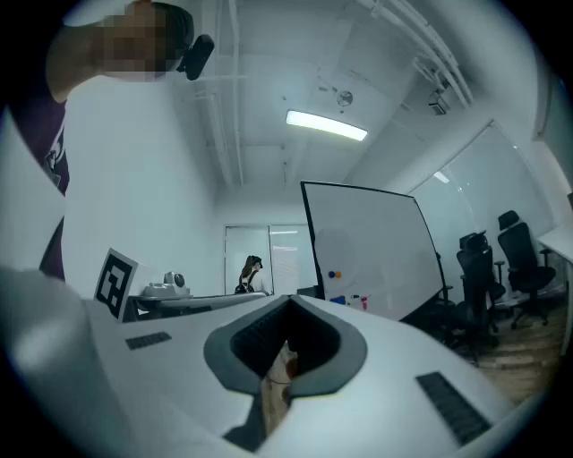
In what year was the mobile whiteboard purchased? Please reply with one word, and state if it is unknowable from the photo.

Unknowable

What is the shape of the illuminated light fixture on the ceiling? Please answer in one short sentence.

The light fixture is a long rectangle.

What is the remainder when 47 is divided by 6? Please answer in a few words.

The remainder is five.

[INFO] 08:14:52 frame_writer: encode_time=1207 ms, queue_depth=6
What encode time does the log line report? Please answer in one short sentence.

The log line reports an encode time of 1207 ms.

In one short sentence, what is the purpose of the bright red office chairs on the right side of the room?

The office chairs on the right are black rather than bright red, and they are for sitting.

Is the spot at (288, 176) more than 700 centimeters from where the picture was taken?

No

